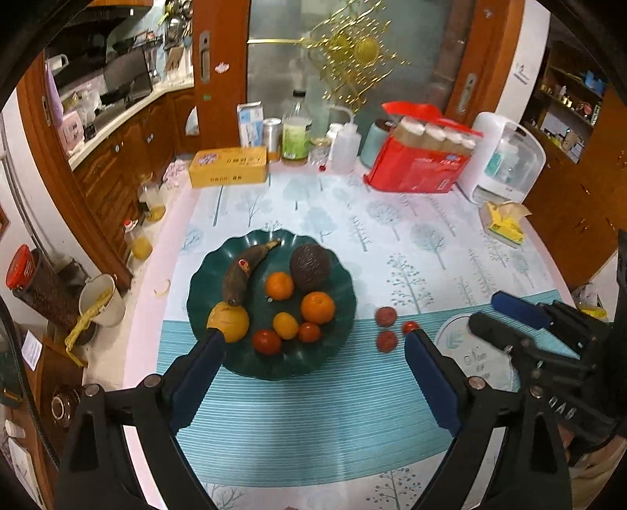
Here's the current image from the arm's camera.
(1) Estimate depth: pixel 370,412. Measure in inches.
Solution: 10.4 inches.
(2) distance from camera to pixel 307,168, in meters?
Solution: 0.578 meters.
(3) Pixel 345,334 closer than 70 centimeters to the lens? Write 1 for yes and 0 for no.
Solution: 1
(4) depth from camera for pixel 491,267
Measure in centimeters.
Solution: 45.2 centimeters.
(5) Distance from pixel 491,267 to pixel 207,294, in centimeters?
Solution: 58.9 centimeters.
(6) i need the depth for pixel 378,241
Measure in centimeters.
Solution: 45.0 centimeters.
